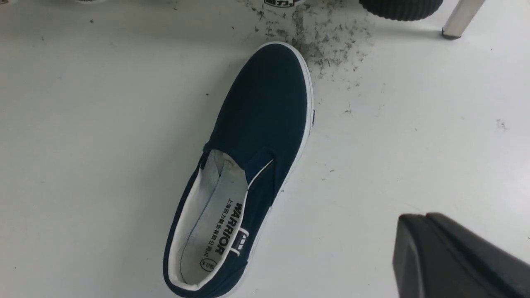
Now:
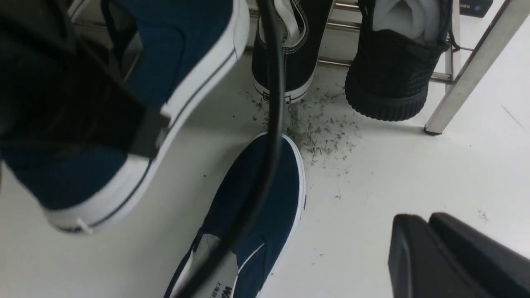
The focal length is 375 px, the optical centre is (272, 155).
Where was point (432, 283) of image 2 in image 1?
on the gripper
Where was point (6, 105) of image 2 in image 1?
out of view
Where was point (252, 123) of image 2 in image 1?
[254, 35]
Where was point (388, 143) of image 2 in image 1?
[402, 50]
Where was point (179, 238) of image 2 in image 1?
[185, 159]
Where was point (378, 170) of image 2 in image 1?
[391, 80]
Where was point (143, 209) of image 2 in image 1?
[145, 131]
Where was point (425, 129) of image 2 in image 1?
[442, 32]
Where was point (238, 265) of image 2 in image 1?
[247, 181]
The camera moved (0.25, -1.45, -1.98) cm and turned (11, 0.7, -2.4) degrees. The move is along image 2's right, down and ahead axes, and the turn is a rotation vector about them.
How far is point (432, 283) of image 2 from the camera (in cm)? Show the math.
Same point in image 1: it moves with the camera, so can't triangulate
Depth by eye: about 8.2 cm
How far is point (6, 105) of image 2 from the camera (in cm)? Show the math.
Same point in image 1: out of view, so can't triangulate
Depth by eye: about 15.1 cm
